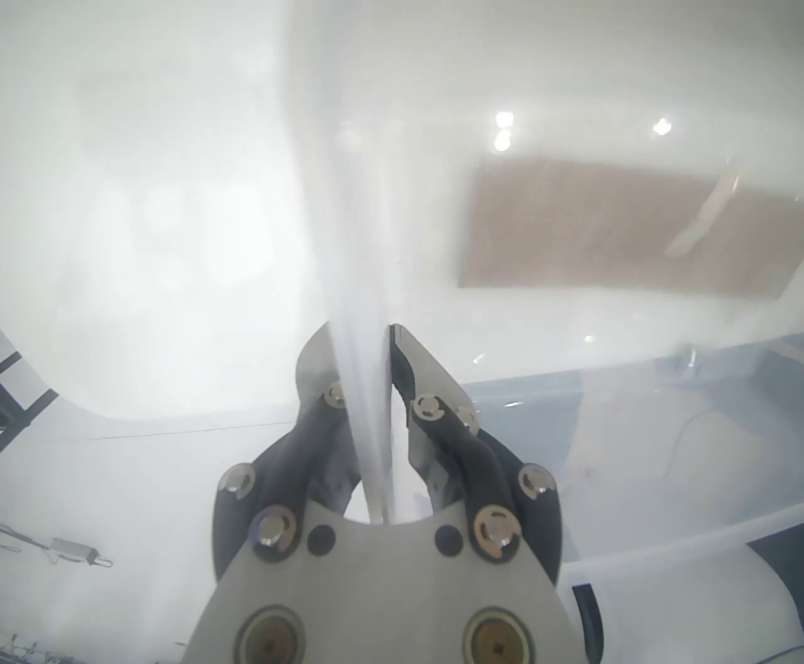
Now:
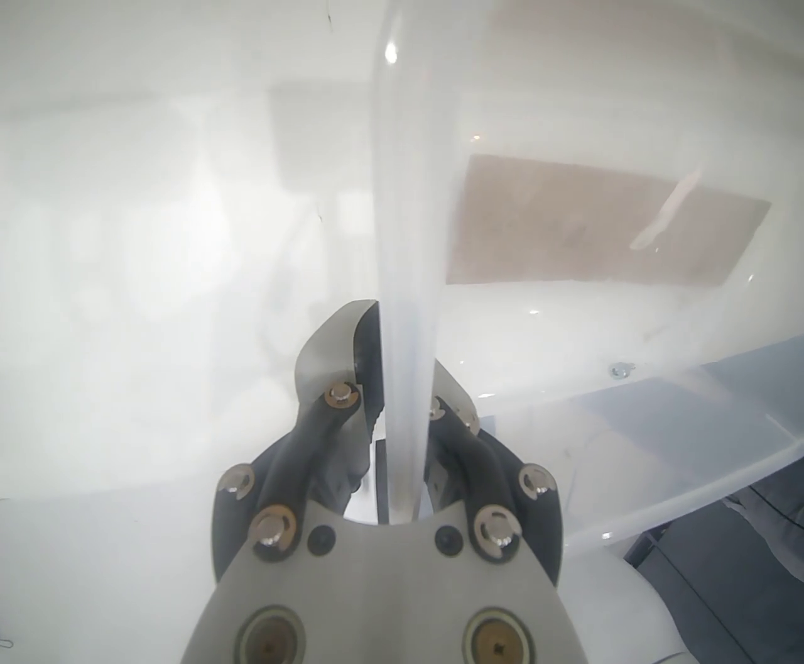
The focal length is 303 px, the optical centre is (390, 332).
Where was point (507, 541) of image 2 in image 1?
on the gripper
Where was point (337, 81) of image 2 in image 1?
out of view
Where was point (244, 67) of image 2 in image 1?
out of view
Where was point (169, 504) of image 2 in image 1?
[274, 431]
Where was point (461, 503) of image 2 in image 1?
on the gripper
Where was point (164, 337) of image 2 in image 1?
[281, 242]
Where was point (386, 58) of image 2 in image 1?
out of view
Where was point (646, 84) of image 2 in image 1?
out of view
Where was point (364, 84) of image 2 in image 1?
out of view
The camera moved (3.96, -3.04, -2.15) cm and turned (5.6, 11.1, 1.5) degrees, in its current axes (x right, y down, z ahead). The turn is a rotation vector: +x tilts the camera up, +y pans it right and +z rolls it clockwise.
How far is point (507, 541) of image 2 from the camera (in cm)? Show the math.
In image 1: it moves with the camera, so can't triangulate
Depth ≈ 5.8 cm
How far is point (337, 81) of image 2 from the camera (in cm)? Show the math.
In image 1: out of view, so can't triangulate
Depth ≈ 12.3 cm
